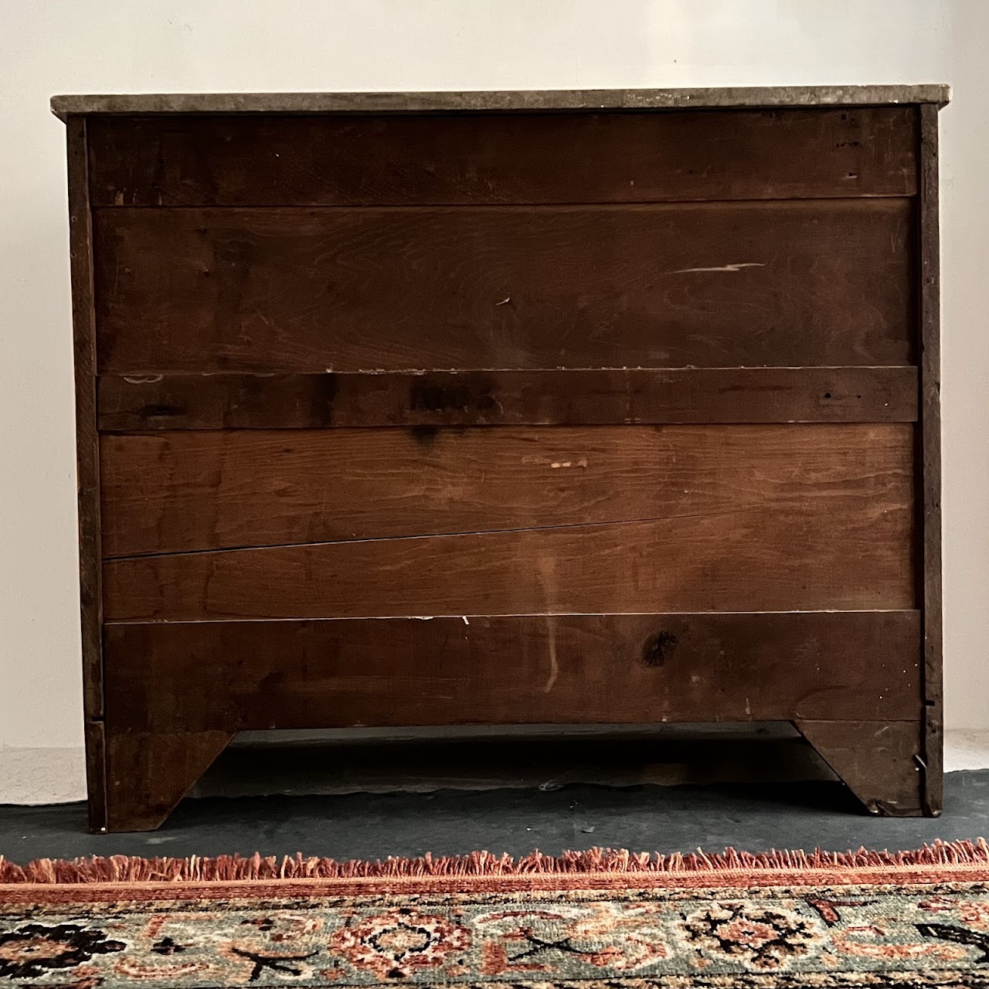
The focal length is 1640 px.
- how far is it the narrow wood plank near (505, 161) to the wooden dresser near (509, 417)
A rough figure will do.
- 0.3 m
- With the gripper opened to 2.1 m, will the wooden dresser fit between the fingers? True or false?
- true
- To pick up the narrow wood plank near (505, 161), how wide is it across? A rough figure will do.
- 0.1 m
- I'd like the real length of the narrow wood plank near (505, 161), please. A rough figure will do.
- 1.0 m
